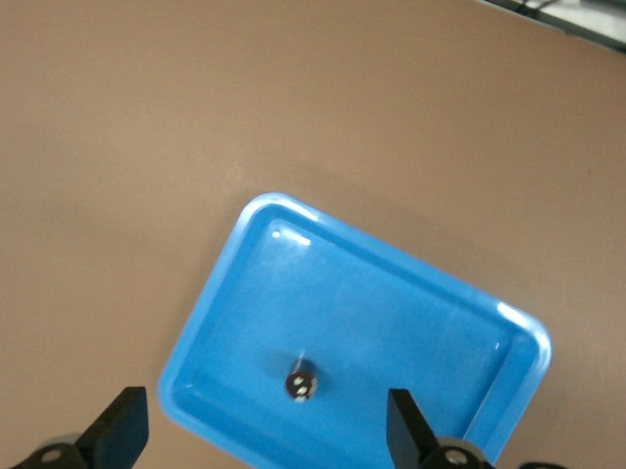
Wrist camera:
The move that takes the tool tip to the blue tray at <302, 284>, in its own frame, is 2.0 cm right, 0.9 cm up and 27.4 cm forward.
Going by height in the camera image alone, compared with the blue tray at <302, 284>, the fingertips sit lower.
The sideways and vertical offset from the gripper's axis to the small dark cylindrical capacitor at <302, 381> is 1.9 cm right and 7.7 cm down.
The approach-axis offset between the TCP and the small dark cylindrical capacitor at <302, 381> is 22.1 cm.
